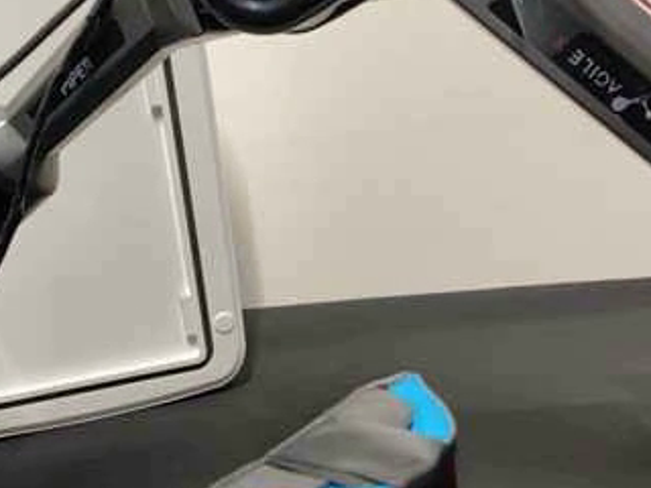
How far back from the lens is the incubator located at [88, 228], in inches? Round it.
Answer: Estimated at 26 in.
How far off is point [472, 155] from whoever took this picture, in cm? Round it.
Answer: I'd estimate 84 cm.
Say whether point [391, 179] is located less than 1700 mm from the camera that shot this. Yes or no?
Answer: Yes
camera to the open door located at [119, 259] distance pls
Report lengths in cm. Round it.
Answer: It's 67 cm away.
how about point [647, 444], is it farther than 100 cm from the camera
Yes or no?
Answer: No
